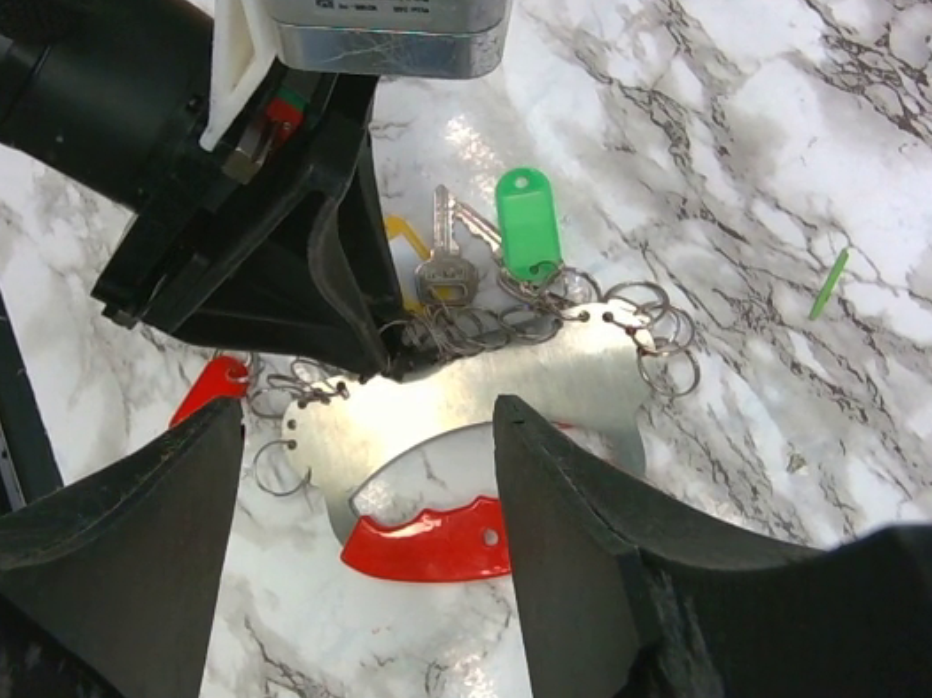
Prompt: left or right of the gripper, the small green stick?
Response: Right.

Prompt: How far ahead of the fingertips, in the direction they point, is the red grip at [456, 546] (cm)?
Response: Approximately 2.3 centimetres.

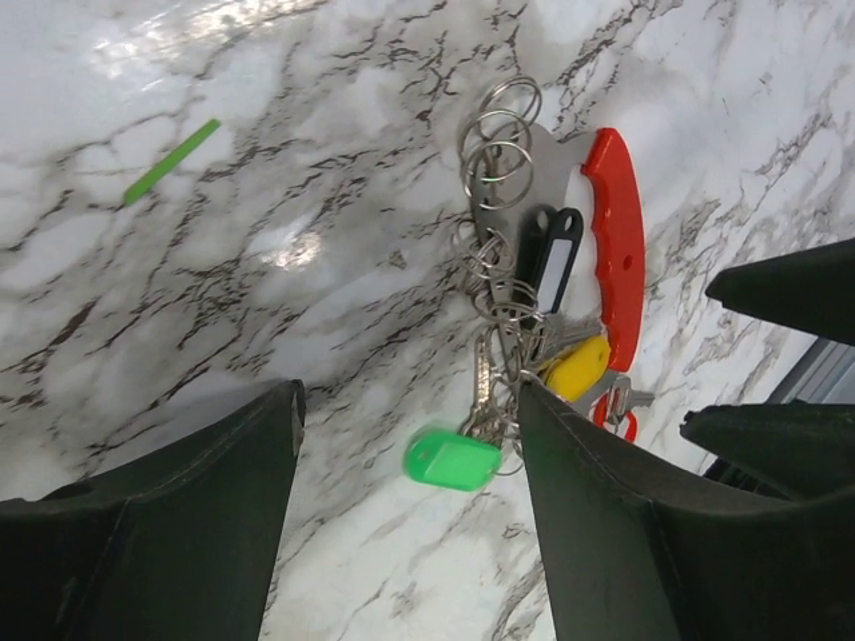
Prompt: left or right of the gripper, the yellow-tagged key?
Response: Right.

Prompt: How far ahead of the fingertips, in the direction they point, is the yellow-tagged key (cm)?
Response: Approximately 4.7 centimetres.

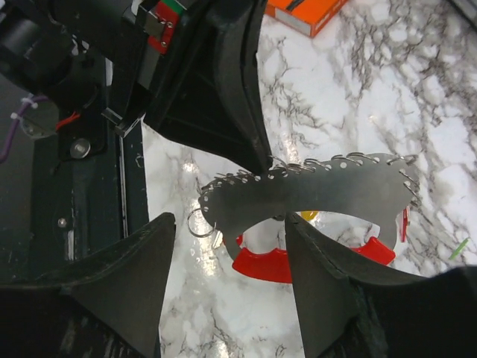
Prompt: left or right of the gripper, the small green stick?
Response: Right.

Prompt: How far ahead of the fingertips, in the direction they point, is the small green stick (cm)?
Response: Approximately 5.2 centimetres.

